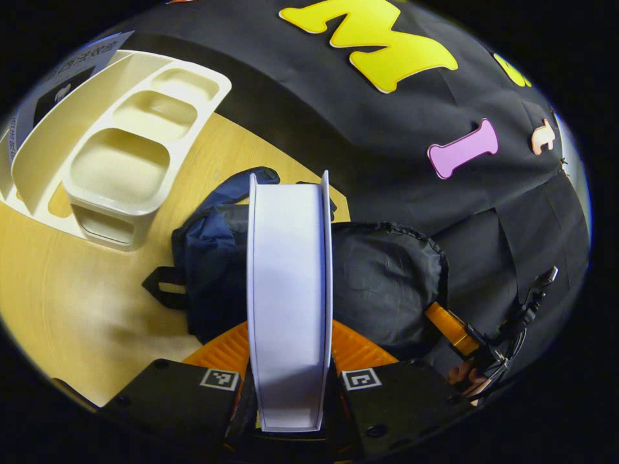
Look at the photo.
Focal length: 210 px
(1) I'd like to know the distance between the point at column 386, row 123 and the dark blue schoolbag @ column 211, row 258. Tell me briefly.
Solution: Best guess: 0.522 metres.
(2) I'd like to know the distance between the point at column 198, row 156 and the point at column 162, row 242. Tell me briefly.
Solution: Best guess: 0.207 metres.
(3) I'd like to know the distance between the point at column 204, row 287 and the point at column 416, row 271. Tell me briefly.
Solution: Best guess: 0.286 metres.
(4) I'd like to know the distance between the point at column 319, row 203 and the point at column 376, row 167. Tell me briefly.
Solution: Best guess: 0.548 metres.
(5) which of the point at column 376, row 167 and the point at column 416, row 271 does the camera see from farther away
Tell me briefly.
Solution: The farther one is the point at column 376, row 167.
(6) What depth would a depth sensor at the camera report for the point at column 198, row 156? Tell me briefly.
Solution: It's roughly 0.328 metres from the lens.
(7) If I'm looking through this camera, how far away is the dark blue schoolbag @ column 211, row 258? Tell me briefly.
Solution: Estimated at 0.259 metres.
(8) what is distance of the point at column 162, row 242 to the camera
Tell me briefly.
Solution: Around 0.231 metres.
